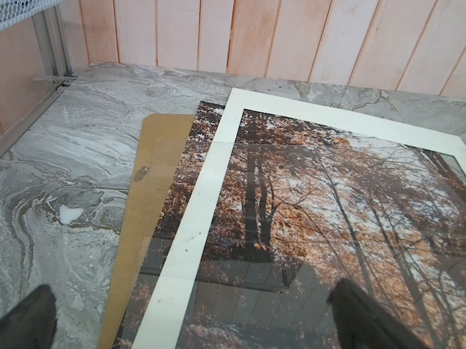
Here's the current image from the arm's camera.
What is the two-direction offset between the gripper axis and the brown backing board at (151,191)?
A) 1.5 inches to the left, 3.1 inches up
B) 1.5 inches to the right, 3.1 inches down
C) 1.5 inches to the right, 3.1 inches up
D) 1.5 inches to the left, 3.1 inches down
D) 1.5 inches to the left, 3.1 inches down
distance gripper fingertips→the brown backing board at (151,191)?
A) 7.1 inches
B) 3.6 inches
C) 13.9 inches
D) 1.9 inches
A) 7.1 inches
